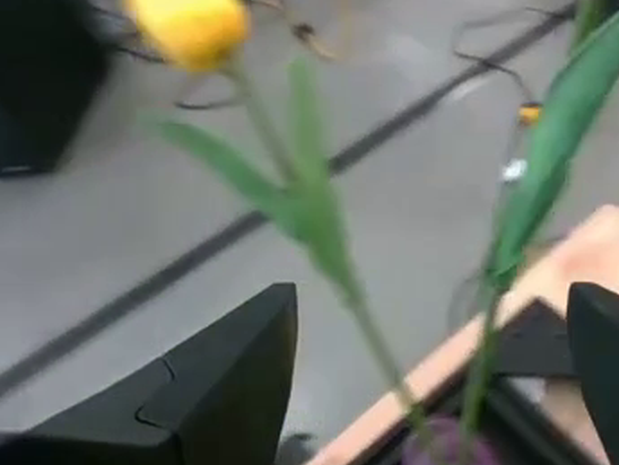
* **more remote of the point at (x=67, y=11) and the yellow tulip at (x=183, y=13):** The point at (x=67, y=11)
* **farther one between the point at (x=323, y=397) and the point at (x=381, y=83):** The point at (x=381, y=83)
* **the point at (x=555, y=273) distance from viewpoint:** 39 cm
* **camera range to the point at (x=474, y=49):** 194 cm
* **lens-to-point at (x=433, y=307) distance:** 138 cm
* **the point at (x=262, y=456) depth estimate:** 9 cm
